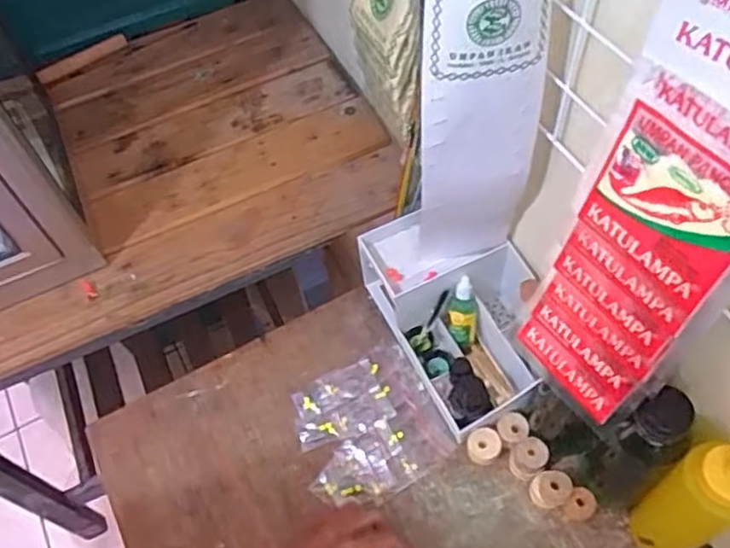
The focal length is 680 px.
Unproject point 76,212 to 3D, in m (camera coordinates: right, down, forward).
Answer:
(-0.314, -0.066, 0.736)

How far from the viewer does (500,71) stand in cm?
47.7

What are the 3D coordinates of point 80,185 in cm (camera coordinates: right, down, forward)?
(-35.3, -11.0, 84.0)

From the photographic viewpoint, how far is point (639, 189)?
42.2 cm

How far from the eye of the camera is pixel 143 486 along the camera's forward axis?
71.0cm

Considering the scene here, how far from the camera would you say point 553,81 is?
51.1 centimetres

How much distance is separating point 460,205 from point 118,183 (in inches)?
17.52

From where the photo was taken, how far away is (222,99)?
35.42 inches

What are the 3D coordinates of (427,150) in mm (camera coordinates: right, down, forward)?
(51, -99, 545)

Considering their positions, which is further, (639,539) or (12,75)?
(12,75)

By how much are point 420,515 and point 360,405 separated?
0.130 metres

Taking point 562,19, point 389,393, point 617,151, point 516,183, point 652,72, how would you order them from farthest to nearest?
point 389,393 → point 516,183 → point 562,19 → point 617,151 → point 652,72

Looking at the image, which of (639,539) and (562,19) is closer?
(562,19)

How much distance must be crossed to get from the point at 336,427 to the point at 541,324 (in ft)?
0.880

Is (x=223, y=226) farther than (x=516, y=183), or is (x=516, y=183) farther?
(x=223, y=226)

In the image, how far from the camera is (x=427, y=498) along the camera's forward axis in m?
0.685

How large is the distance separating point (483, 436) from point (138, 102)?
0.623 m

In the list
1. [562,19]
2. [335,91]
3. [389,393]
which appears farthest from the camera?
[335,91]

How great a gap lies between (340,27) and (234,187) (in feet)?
2.083

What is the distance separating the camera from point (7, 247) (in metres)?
0.701

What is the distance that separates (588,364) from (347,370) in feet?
0.983

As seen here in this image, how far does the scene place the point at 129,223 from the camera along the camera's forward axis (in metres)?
0.798

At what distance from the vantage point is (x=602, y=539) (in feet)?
2.147
